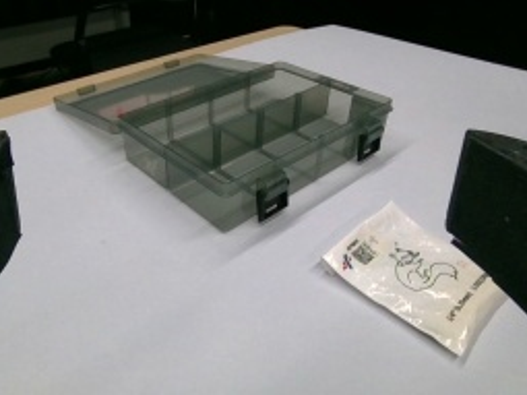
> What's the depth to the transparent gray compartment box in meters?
0.364
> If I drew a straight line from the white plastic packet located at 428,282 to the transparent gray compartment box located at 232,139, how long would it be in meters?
0.173
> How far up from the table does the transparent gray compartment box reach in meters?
0.040
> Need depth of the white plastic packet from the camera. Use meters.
0.254
